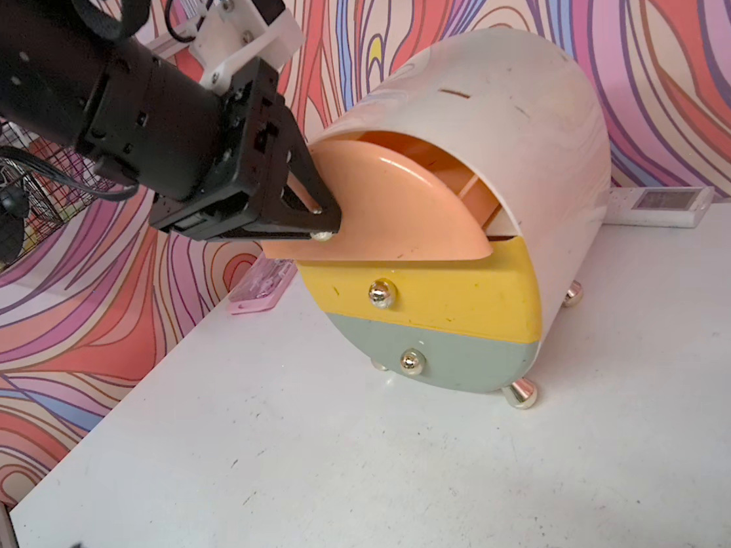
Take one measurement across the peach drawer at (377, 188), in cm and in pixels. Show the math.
Physical size: about 7.6 cm
Edge pixels: (377, 145), (378, 261)
Apparent size = sqrt((378 - 377)^2 + (261 - 145)^2) = 116 px
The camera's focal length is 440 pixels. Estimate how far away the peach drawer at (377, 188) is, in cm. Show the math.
Depth = focal length * physical size / apparent size = 440 * 7.6 / 116 = 28.8 cm
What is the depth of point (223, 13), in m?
0.259
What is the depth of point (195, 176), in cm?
23.5
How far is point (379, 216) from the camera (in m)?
0.294
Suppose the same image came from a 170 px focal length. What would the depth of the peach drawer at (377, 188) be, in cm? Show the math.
Depth = focal length * physical size / apparent size = 170 * 7.6 / 116 = 11.1 cm
